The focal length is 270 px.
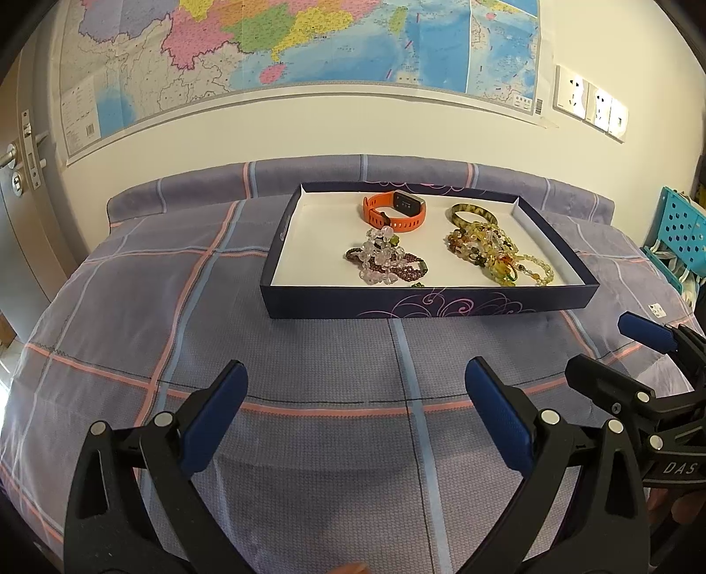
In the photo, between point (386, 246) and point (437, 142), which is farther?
point (437, 142)

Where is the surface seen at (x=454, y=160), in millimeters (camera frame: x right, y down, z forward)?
(155, -194, 374)

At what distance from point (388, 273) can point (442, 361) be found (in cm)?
8.8

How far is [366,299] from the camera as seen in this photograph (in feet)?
0.586

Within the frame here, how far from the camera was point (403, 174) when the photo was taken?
1.195 ft

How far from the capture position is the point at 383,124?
13.31 inches

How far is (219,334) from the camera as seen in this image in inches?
6.89

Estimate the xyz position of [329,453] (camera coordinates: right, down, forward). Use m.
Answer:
(-0.013, 0.088, 0.121)

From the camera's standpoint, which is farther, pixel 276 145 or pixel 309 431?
pixel 276 145

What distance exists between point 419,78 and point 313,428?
0.413m

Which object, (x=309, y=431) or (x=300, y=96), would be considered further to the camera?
(x=300, y=96)

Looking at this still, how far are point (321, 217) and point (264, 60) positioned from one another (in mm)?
248

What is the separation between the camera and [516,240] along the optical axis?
278 millimetres

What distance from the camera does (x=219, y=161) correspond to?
1.155 feet

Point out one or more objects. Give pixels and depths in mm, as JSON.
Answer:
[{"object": "tray", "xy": [430, 305], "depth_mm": 184}, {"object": "bed", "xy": [133, 309], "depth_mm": 183}]

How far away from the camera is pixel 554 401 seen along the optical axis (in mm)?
135

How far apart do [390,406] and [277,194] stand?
32.8 centimetres

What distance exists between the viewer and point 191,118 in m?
0.299
